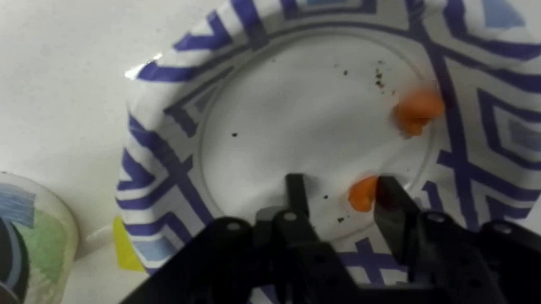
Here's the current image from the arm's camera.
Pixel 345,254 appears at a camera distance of 181 millimetres.
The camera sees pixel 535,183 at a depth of 132 millimetres.
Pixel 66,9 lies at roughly 128 millimetres from the camera.
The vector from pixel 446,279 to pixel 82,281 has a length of 169 millimetres.
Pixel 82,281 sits 186 millimetres from the camera.
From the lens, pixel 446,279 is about 89 millimetres away.
